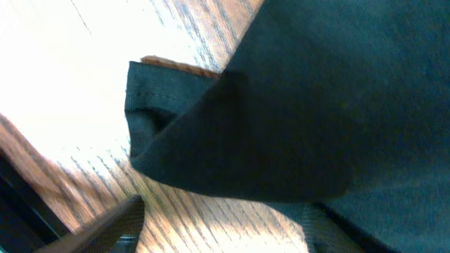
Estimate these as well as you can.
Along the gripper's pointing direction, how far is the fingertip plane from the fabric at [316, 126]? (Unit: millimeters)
7
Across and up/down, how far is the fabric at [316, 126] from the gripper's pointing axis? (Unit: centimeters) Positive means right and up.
[+3.5, +3.4]
